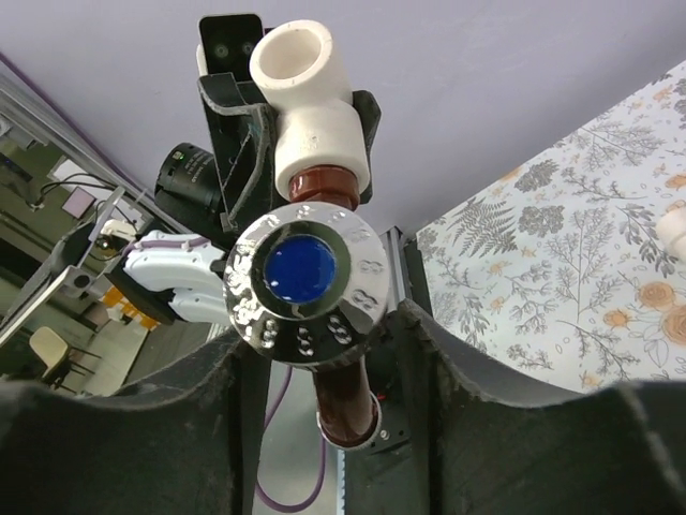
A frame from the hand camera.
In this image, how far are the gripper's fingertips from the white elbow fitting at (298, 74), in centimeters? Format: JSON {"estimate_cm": 9.9}
